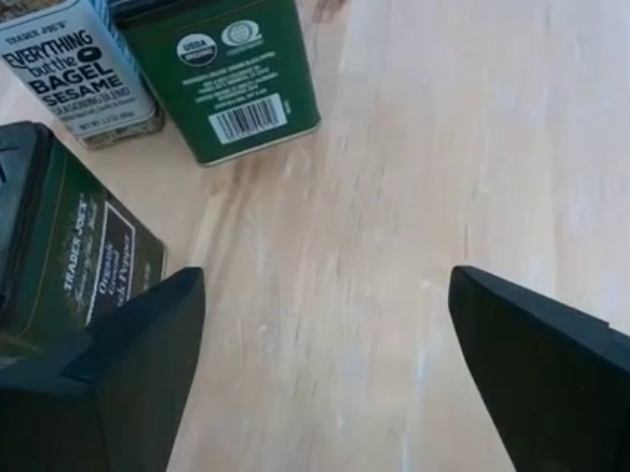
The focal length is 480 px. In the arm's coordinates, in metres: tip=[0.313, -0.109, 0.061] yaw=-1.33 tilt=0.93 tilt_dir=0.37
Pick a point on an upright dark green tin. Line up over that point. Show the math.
Upright dark green tin: pixel (18, 259)
Going straight down, the gripper lands at: (336, 366)
Error right in the image ≈ -0.068 m
Error up in the image ≈ 0.007 m
Image right, in the arm's axes = (cos(yaw), sin(yaw)) = (cos(-1.33), sin(-1.33)) = (0.238, -0.971)
Image up, in the arm's axes = (-sin(yaw), cos(yaw)) = (0.971, 0.238)
Move = error right · image right + error up · image up = -0.068 · (0.238, -0.971) + 0.007 · (0.971, 0.238) = (-0.009, 0.068) m
Goal = tip + move = (0.313, -0.109) + (-0.009, 0.068) = (0.304, -0.041) m
Distance to move = √((-0.009)² + 0.068²) = 0.069 m
Already lined up (within 0.02 m)? 0.069 ≥ 0.02, so no
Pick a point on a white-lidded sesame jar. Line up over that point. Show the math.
White-lidded sesame jar: pixel (39, 21)
Going straight down, the gripper lands at: (336, 366)
Error right in the image ≈ -0.091 m
Error up in the image ≈ 0.104 m
Image right, in the arm's axes = (cos(yaw), sin(yaw)) = (cos(-1.33), sin(-1.33)) = (0.238, -0.971)
Image up, in the arm's axes = (-sin(yaw), cos(yaw)) = (0.971, 0.238)
Move = error right · image right + error up · image up = -0.091 · (0.238, -0.971) + 0.104 · (0.971, 0.238) = (0.079, 0.113) m
Goal = tip + move = (0.313, -0.109) + (0.079, 0.113) = (0.392, 0.004) m
Distance to move = √(0.079² + 0.113²) = 0.138 m
Already lined up (within 0.02 m)? 0.138 ≥ 0.02, so no
